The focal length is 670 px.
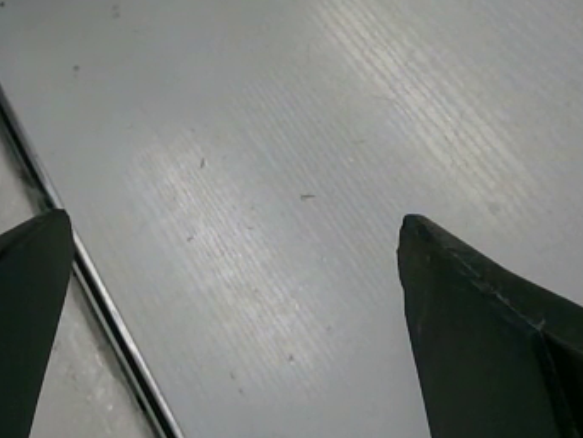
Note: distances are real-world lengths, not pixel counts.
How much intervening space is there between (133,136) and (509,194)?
7.55 inches

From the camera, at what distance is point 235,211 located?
1.076ft

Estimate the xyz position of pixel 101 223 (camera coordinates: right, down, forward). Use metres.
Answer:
(-0.100, 0.002, 0.349)

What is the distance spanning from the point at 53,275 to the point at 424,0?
0.25 metres

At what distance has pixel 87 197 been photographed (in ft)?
1.16

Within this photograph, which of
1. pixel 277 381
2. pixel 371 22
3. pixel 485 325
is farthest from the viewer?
pixel 371 22

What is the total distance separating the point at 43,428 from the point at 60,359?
3.3cm

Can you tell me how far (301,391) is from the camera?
301 mm

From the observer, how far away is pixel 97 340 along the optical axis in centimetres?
33.2

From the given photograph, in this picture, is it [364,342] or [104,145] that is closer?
[364,342]

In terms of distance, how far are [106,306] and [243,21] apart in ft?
0.54

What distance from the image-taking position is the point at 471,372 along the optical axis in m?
0.10

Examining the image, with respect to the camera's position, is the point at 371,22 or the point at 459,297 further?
the point at 371,22

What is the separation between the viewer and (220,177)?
33.4cm

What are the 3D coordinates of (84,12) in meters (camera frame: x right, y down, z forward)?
(-0.124, -0.123, 0.384)

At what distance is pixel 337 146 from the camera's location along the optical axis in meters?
0.32

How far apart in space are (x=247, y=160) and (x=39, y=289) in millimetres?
210

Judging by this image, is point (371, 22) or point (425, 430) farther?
point (371, 22)

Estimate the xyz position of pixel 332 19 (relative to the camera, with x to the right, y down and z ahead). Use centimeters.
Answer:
(2.1, -10.2, 33.5)

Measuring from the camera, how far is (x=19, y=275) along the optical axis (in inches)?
4.61

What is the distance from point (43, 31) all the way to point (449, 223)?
26.4 centimetres

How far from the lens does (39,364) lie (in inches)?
5.13

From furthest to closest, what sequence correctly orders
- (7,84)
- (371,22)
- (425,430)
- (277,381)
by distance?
(7,84), (371,22), (277,381), (425,430)
